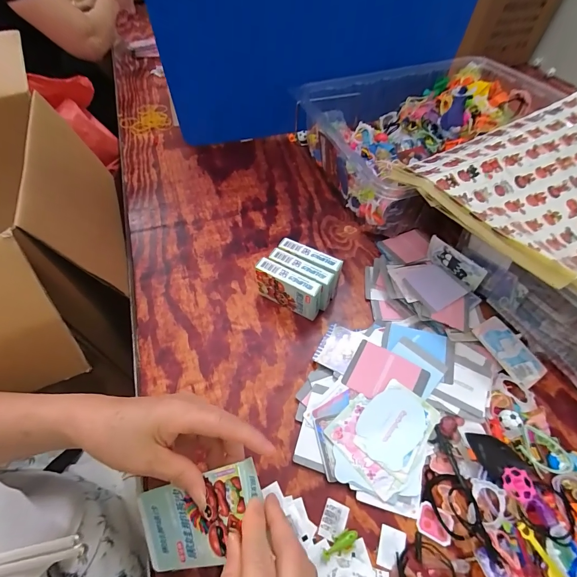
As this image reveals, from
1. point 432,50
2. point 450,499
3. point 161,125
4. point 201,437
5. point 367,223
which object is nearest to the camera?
point 201,437

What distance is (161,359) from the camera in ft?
1.370

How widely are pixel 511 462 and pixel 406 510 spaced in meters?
0.121

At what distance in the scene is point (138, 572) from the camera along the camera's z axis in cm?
32.0

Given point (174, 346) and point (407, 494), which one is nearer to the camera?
point (407, 494)

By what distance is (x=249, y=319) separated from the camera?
45.0cm

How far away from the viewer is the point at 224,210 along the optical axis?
0.582 metres

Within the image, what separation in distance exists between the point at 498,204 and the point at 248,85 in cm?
51.2

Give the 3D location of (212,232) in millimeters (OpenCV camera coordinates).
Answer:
(-133, -98, 553)

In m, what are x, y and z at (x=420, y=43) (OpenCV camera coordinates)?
(0.232, -0.429, 0.554)

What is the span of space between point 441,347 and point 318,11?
0.429m

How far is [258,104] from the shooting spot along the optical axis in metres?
0.699

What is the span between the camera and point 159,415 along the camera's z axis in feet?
0.825

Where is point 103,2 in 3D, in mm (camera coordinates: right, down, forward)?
(-466, -722, 800)

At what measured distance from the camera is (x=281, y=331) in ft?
1.437

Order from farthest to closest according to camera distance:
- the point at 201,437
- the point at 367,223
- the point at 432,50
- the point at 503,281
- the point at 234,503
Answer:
the point at 432,50 > the point at 367,223 > the point at 503,281 > the point at 201,437 > the point at 234,503

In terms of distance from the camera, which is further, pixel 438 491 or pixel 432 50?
pixel 432 50

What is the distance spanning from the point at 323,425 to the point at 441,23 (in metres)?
0.628

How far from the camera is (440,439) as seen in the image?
351 millimetres

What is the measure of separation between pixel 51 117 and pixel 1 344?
39.1cm

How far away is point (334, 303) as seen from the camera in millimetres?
464

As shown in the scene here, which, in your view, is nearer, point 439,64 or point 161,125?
point 439,64

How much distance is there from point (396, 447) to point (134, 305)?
38.8 centimetres
